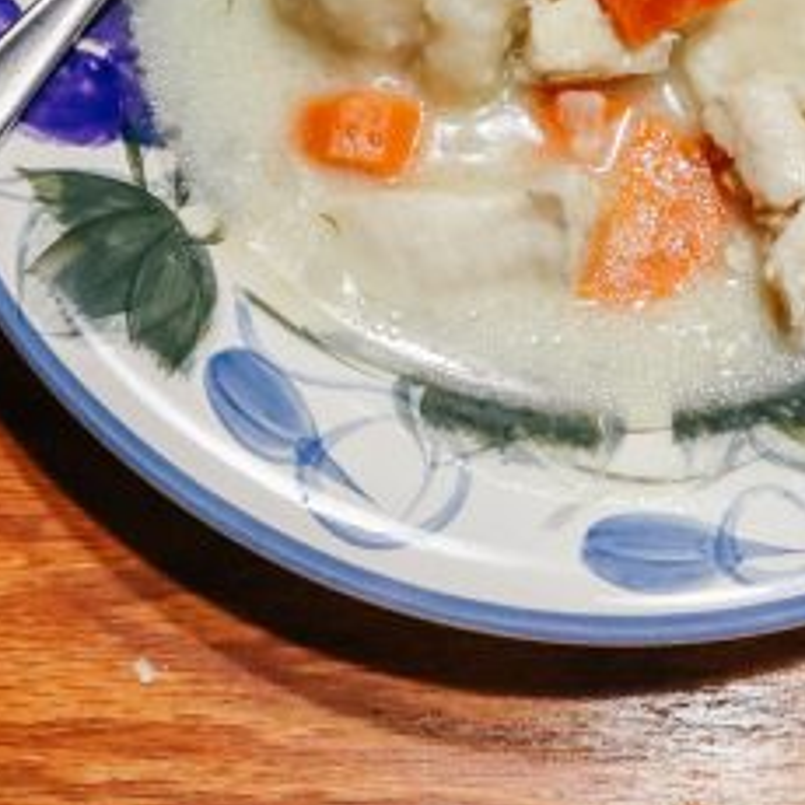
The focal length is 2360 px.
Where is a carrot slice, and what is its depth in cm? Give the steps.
Location: (652, 218)
Endpoints: (621, 306), (684, 134)
Size in the image = sqrt((684 - 621)**2 + (306 - 134)**2) = 183 px
True size ~ 3.0 cm
Depth = focal length * true size / size in the image = 2360 * 3.0 / 183 = 38.7 cm
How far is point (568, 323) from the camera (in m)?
0.377
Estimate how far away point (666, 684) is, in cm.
36.3
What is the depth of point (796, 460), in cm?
35.5
